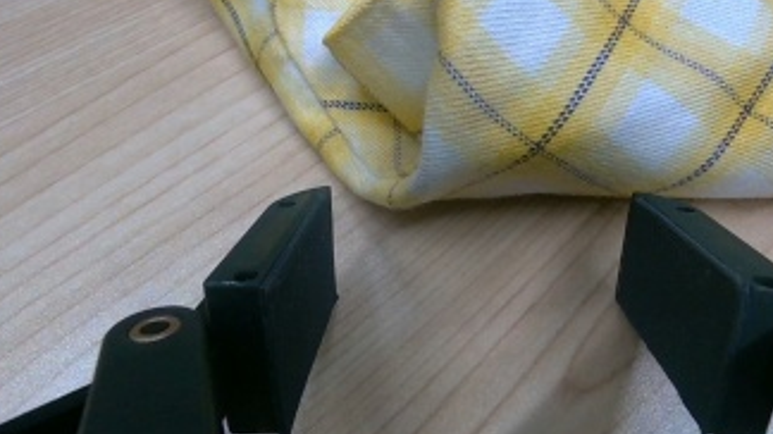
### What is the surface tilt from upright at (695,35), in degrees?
65

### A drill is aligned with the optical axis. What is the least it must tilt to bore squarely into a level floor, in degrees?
28

